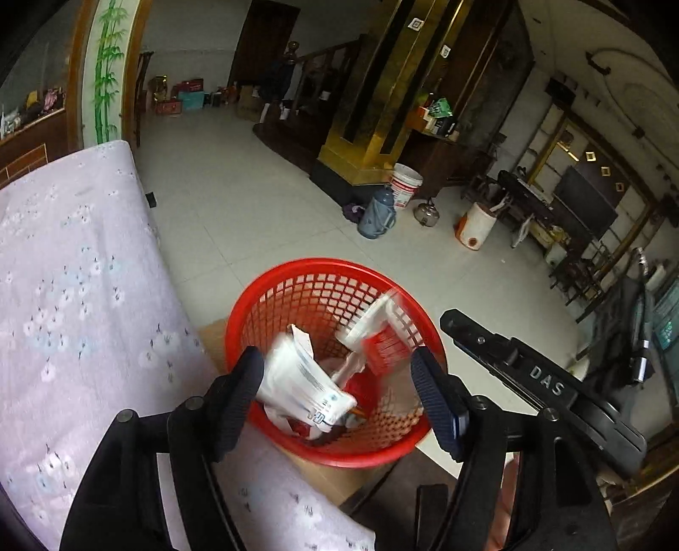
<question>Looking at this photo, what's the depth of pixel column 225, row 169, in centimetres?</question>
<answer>187.7 centimetres</answer>
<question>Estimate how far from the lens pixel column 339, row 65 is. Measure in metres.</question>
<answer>2.406 metres</answer>
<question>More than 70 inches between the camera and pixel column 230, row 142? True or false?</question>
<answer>true</answer>
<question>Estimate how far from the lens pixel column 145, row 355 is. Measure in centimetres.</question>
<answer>17.3 centimetres</answer>
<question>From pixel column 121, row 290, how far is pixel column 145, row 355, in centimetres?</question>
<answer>8.4 centimetres</answer>
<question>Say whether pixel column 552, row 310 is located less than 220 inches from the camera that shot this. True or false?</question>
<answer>true</answer>
